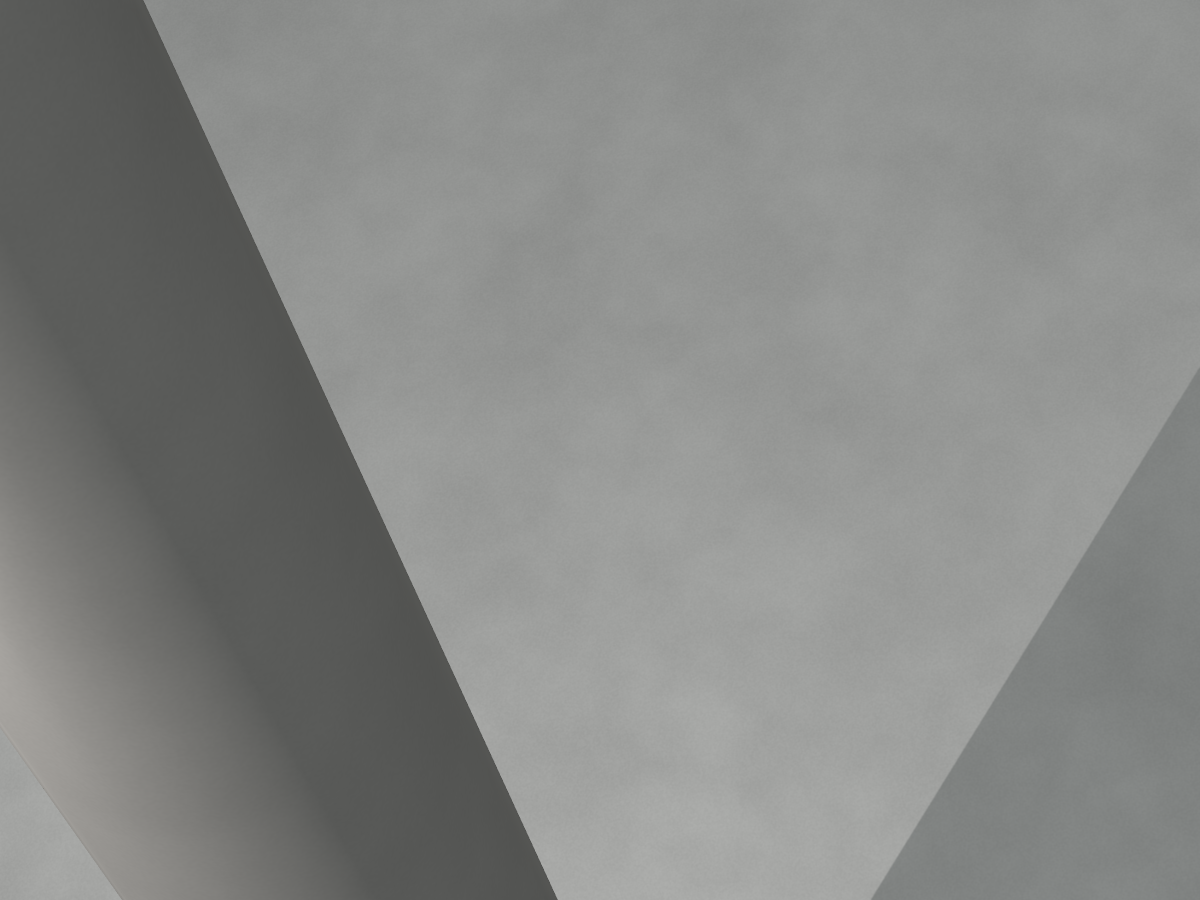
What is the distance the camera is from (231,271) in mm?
406

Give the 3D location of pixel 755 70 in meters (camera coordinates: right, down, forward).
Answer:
(0.050, -0.122, 1.000)

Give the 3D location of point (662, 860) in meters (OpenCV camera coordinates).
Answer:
(0.018, 0.117, 0.887)

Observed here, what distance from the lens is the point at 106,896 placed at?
0.925 meters

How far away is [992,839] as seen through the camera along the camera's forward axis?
2.842 ft

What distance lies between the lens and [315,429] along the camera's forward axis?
1.438 feet

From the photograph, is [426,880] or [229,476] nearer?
[229,476]

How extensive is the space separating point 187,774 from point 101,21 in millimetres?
133

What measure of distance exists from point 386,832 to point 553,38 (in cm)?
57.0

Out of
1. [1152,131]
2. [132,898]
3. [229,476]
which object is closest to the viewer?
[229,476]

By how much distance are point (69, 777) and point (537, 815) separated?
1.469ft

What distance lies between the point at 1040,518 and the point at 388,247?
9.26 inches

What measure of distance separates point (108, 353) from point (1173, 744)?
1.761 feet

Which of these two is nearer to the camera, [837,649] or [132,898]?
[132,898]

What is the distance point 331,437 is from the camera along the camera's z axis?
1.472 ft

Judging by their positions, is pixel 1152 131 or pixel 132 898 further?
pixel 1152 131

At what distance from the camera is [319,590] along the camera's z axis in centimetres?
44.6

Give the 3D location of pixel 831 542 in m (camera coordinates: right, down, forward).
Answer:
(0.068, 0.027, 0.919)

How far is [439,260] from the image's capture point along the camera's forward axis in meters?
0.997

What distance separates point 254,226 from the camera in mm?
1020

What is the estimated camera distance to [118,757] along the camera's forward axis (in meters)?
0.451

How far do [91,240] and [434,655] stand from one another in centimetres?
14.3

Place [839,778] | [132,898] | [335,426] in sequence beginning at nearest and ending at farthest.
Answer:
[335,426], [132,898], [839,778]
